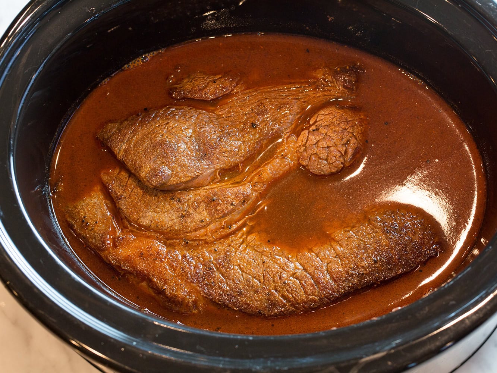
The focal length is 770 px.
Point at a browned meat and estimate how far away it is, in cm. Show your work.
Pixel: (260, 262)
Endpoints: (72, 228), (433, 254)
Apparent size = √((433 − 72)² + (254 − 228)²) = 362 px
Actual size ≈ 22.0 cm
Distance from the camera = focal length × actual size / apparent size = 770 × 22.0 / 362 = 46.8 cm
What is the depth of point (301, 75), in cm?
52.4
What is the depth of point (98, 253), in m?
0.478
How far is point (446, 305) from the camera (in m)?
0.389
